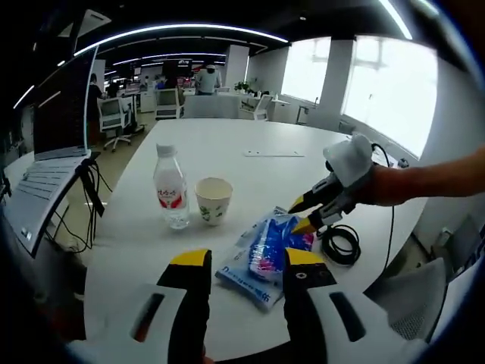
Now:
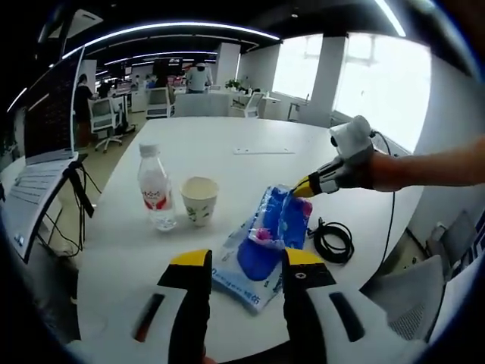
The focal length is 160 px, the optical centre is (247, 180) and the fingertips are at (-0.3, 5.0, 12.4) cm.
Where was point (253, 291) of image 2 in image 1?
[264, 289]
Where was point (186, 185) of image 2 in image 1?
[200, 185]
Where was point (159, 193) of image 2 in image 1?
[175, 192]
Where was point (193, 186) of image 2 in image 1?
[208, 186]
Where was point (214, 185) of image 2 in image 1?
[228, 186]
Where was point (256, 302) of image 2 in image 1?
[266, 299]
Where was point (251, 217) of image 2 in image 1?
[263, 218]
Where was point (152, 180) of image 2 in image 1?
[169, 180]
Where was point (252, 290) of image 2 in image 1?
[263, 288]
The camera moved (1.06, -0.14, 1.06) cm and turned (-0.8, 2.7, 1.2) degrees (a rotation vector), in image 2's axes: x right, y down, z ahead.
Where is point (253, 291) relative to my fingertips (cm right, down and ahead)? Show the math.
In image 1: (264, 289)
Lens distortion: too large to triangulate
Depth ≈ 20.3 cm
Right of the camera ≈ 1.0 cm
Down from the camera ≈ 16.8 cm
From the fingertips = (right, down, depth) - fingertips = (1.0, 16.8, 20.3) - (-0.3, 5.0, 12.4) = (1.3, 11.8, 7.9) cm
If I closed now, would that point be between the fingertips? no
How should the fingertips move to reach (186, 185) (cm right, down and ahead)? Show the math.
In image 1: (200, 185)
Lens distortion: small
Without the rotation = (200, 185) rotated by (0.8, -2.7, -1.2) degrees = (192, 184)
Shift in x = 192 - 186 = 6 px, too small to triangulate
Depth ≈ 28.5 cm
Right of the camera ≈ -11.5 cm
Down from the camera ≈ 0.9 cm
From the fingertips = (right, down, depth) - fingertips = (-11.5, 0.9, 28.5) - (-0.3, 5.0, 12.4) = (-11.2, -4.1, 16.1) cm
If I closed now, would that point be between the fingertips? no
